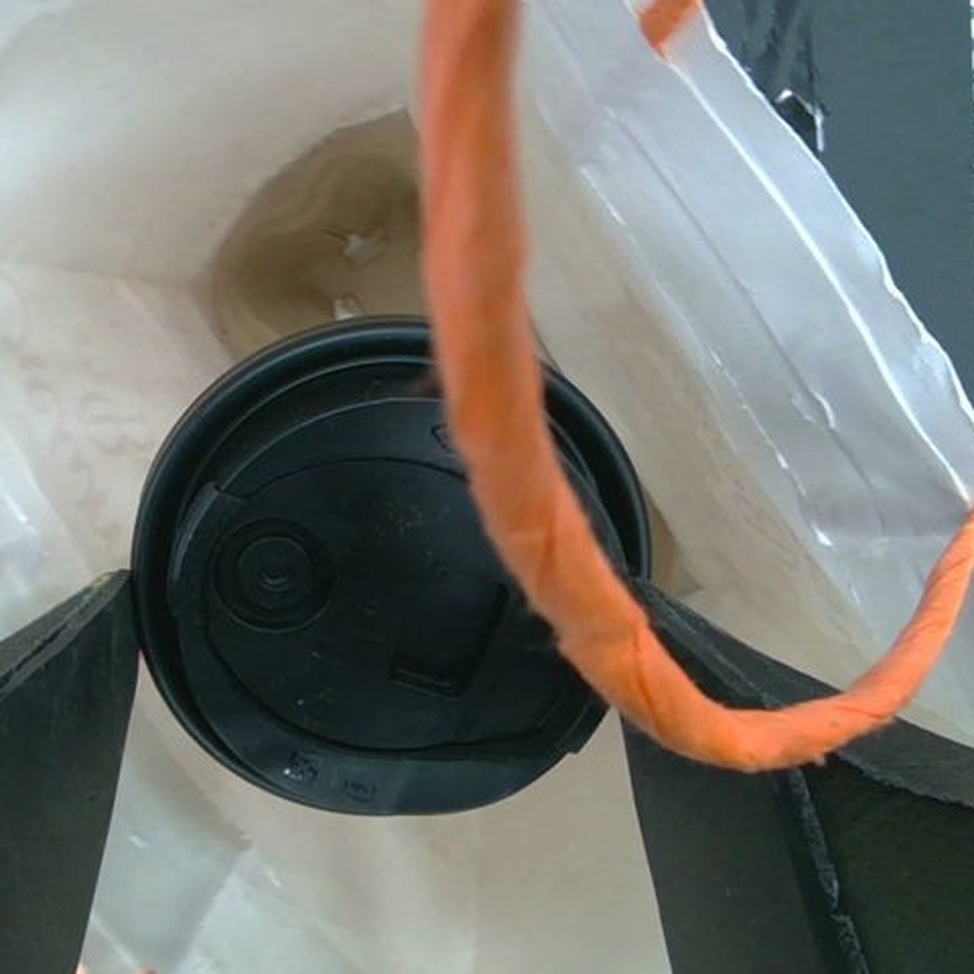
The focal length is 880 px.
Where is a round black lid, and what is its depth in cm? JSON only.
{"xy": [364, 678], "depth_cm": 13.5}
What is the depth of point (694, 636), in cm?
11.7
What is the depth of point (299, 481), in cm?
12.7
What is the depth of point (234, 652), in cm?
13.3
